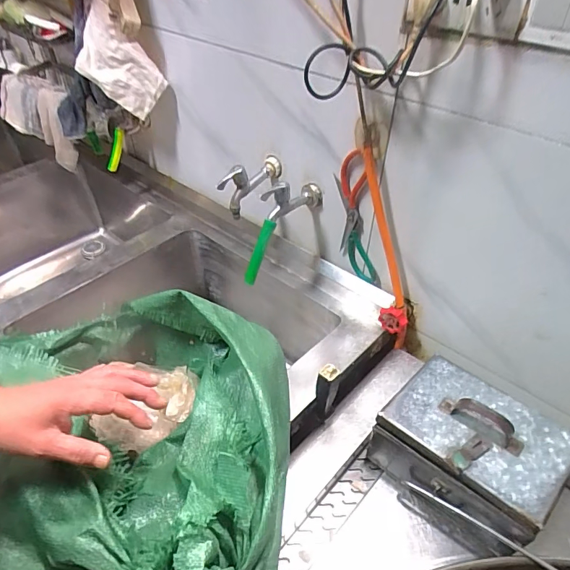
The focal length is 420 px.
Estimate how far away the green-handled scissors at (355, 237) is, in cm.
81.7
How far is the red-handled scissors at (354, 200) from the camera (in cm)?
78.0
